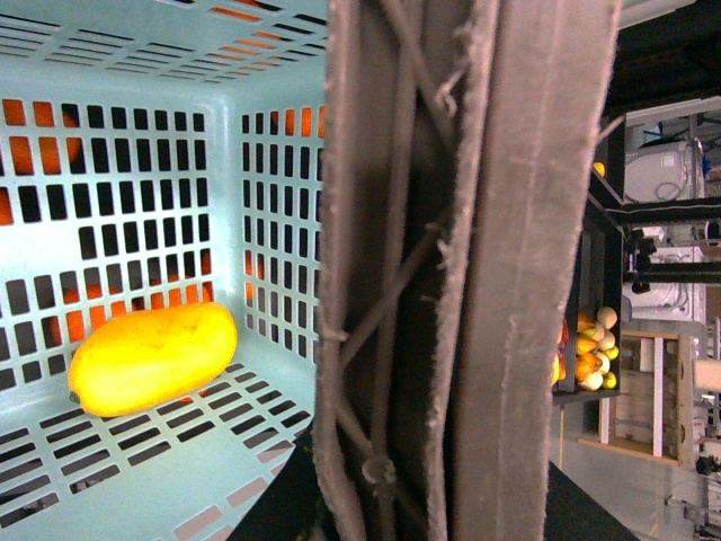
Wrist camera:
distance camera the orange-yellow mango
a. 0.257m b. 0.367m c. 0.180m
=> a
In the real world, how wide is the orange-yellow mango?
a. 0.058m b. 0.122m
=> a
Give me a length estimate for the orange-yellow mango.
a. 0.206m b. 0.101m
=> b
